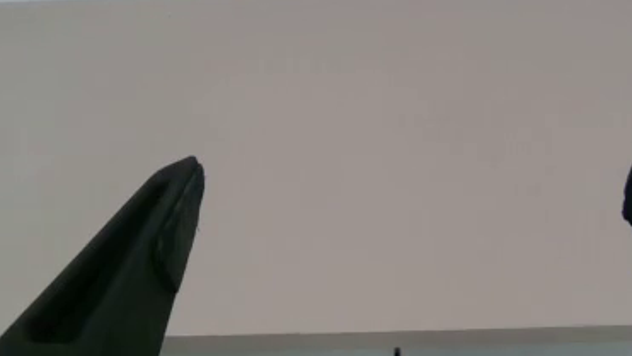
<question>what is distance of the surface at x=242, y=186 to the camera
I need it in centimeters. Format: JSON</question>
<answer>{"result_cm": 41.2}</answer>
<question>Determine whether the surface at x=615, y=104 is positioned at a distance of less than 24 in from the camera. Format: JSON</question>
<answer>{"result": true}</answer>
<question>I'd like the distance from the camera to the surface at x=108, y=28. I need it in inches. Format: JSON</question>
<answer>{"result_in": 24.4}</answer>
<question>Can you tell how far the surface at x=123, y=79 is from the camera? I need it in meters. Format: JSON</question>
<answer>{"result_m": 0.536}</answer>
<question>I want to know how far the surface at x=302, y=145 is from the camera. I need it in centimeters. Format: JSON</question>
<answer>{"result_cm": 44.2}</answer>
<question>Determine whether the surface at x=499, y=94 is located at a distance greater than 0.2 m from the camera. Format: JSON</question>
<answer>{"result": true}</answer>
